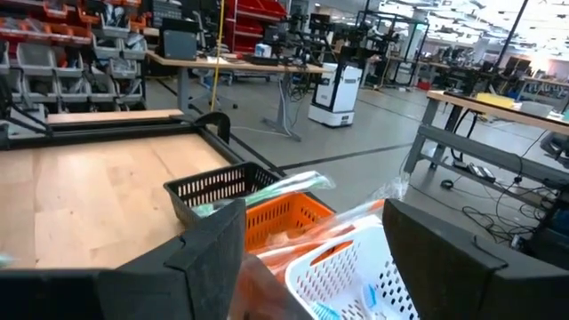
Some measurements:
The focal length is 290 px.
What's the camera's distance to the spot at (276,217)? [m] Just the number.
0.38

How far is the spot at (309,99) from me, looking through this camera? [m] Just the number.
4.22

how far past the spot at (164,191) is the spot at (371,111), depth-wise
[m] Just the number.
4.43

